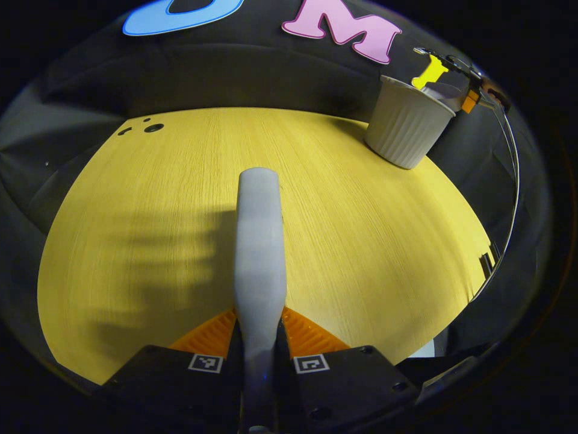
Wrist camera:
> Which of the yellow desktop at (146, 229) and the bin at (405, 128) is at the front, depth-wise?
yellow desktop
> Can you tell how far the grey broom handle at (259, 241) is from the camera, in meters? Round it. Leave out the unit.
0.12
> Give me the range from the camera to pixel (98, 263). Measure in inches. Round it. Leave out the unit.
6
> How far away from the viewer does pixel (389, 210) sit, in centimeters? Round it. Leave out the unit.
33
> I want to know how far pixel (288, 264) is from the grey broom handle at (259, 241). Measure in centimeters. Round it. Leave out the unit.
11
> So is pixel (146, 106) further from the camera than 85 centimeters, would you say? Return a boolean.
False
